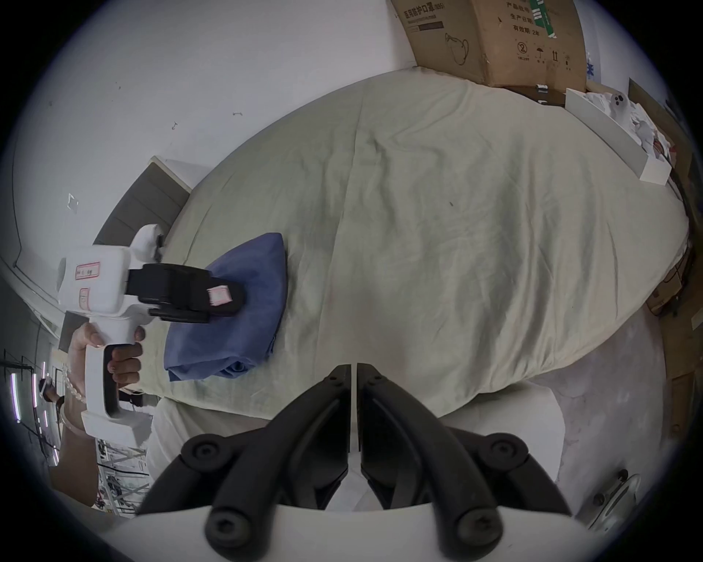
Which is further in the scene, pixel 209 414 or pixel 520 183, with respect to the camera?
pixel 209 414

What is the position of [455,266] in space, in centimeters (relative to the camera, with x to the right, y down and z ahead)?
(9.5, -1.4, 17.4)

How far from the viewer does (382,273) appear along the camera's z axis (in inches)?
7.84

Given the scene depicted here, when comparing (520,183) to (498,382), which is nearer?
(498,382)

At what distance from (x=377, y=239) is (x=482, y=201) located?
5.04 inches

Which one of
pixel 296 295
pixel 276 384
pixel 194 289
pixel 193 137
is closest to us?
pixel 194 289

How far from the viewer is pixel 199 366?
0.18 m

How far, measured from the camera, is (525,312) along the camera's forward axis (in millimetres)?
131

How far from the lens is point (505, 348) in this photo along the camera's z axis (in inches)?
5.10

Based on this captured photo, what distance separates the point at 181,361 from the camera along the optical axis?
167 mm

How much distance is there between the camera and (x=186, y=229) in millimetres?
579

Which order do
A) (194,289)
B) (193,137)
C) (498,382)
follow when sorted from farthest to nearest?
(193,137)
(194,289)
(498,382)

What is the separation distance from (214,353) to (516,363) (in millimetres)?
280

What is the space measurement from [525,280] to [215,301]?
0.962 feet

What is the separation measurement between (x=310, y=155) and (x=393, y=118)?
0.19 metres

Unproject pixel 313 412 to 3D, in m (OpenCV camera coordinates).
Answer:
(-0.014, 0.047, 0.064)

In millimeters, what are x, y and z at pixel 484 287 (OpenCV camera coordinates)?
(114, 5, 156)

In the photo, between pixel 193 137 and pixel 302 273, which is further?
pixel 193 137

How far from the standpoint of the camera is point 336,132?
39.9 centimetres

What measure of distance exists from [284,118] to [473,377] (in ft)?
3.67

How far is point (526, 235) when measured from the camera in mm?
154

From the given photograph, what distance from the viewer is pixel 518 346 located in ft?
0.41

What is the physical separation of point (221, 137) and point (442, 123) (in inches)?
45.24
